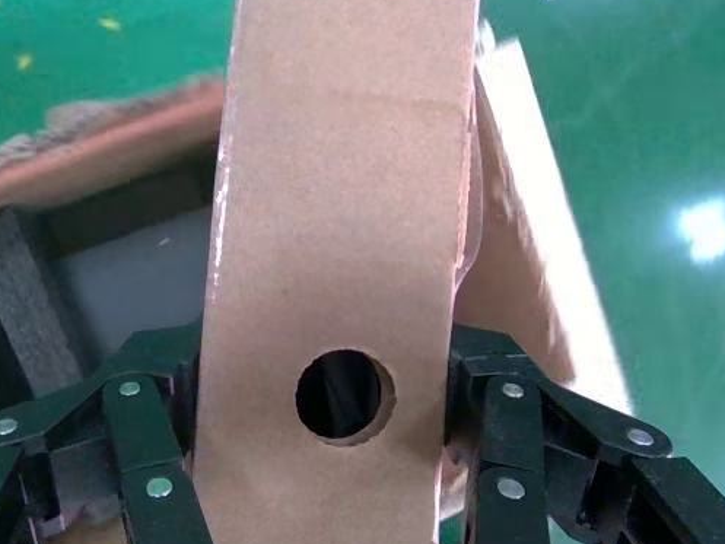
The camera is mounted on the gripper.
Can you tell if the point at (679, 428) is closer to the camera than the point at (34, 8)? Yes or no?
no
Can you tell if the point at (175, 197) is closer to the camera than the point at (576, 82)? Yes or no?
yes
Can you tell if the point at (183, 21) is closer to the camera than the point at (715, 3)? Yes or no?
yes
